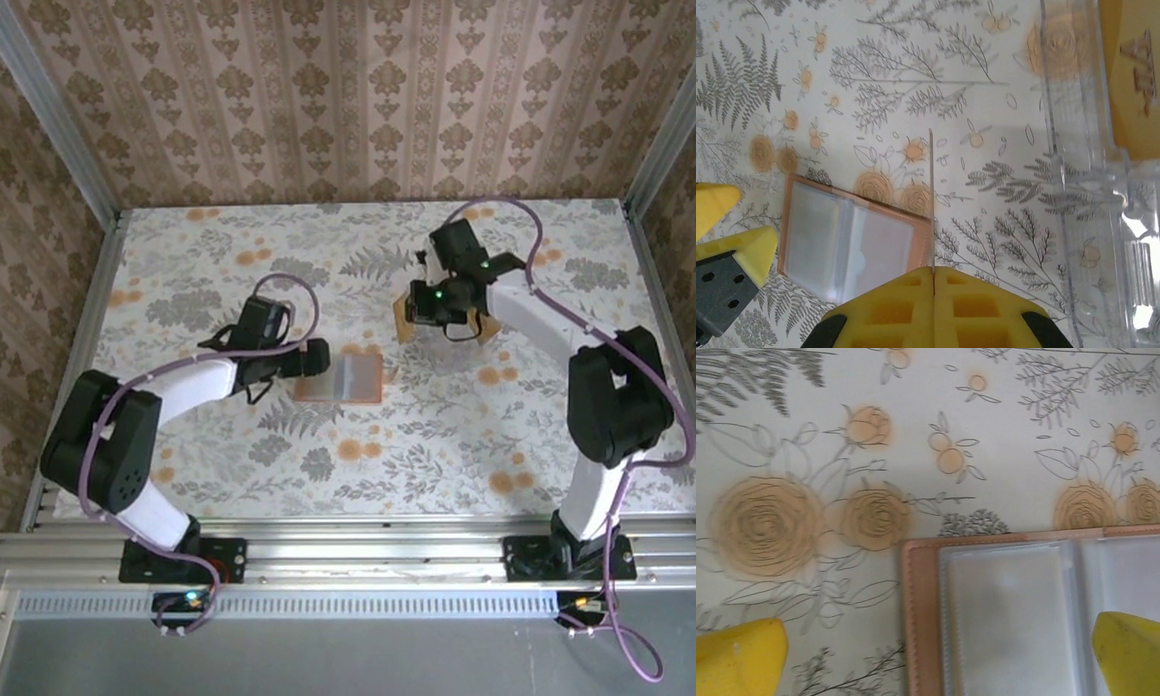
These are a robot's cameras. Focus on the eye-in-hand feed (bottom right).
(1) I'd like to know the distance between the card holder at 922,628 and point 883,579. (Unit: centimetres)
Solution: 2.6 centimetres
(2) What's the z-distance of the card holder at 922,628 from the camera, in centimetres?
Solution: 12.6 centimetres
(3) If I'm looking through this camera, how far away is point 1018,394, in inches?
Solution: 6.0 inches
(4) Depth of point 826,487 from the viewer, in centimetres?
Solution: 12.6 centimetres
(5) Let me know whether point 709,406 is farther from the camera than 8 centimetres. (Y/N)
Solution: Y
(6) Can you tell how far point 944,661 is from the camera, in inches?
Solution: 5.1 inches
